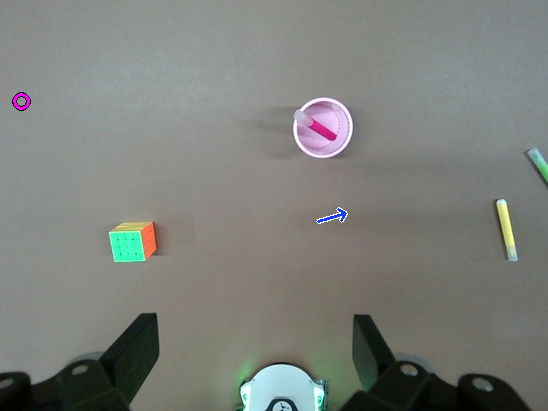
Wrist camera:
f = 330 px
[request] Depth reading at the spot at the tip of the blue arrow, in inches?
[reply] Around 24.9 inches
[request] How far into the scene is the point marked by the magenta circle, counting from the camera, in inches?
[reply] Around 23.4 inches
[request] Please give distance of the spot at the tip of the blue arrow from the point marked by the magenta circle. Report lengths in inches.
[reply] Around 24.6 inches
